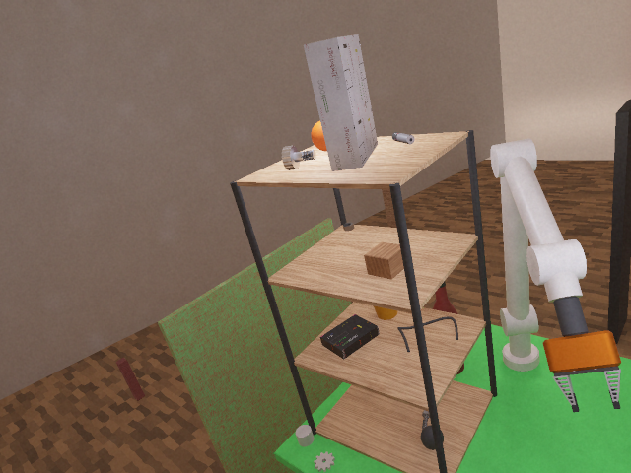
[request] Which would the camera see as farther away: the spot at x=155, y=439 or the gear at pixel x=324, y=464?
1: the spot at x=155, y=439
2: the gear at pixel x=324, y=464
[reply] 1: the spot at x=155, y=439
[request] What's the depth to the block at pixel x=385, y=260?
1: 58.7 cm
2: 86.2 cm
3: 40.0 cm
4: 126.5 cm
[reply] 2: 86.2 cm
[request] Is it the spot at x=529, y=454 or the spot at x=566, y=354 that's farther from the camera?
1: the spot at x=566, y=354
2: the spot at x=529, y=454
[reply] 2: the spot at x=529, y=454
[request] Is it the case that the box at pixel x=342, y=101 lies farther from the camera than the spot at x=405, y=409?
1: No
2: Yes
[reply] 1: No
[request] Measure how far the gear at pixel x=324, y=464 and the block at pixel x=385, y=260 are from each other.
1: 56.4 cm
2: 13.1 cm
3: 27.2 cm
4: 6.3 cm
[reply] 1: 56.4 cm
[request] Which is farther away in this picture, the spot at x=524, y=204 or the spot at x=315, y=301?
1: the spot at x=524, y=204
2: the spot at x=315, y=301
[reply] 2: the spot at x=315, y=301
